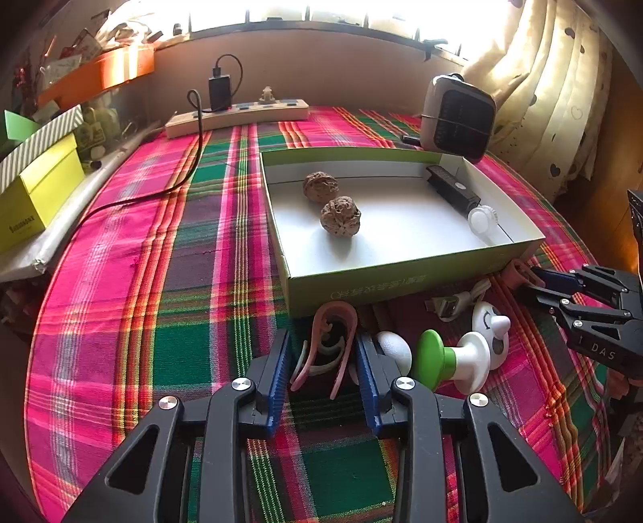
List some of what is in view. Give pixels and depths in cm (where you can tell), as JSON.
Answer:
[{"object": "clear cap", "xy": [484, 219]}, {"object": "white panda dome", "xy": [492, 328], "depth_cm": 11.5}, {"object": "green box lid", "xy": [402, 277], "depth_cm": 13.0}, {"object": "plaid cloth", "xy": [160, 281], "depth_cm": 14.4}, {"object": "charger", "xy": [220, 92], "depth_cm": 30.9}, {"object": "green-capped white stamp", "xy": [446, 360], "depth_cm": 10.0}]

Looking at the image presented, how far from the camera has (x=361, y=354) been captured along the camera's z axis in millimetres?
98

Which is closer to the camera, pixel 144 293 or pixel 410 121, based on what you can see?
pixel 144 293

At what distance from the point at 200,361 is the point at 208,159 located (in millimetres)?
243

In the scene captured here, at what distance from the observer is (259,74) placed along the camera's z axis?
0.420 m

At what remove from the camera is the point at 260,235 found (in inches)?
6.96

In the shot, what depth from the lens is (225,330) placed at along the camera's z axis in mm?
129

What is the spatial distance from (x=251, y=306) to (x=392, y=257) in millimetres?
101

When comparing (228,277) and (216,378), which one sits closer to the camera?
(216,378)

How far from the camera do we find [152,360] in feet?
0.363

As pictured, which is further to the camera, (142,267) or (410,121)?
(410,121)

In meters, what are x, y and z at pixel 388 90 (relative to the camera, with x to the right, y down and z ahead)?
(0.169, -0.460, 0.482)

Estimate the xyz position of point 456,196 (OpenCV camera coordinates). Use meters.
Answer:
(0.138, -0.079, 0.218)

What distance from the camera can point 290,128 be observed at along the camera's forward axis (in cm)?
33.9

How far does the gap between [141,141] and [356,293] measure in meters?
0.483

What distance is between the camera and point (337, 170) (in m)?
0.228

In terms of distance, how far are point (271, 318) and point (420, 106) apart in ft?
2.201

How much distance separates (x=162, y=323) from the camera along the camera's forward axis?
126 millimetres
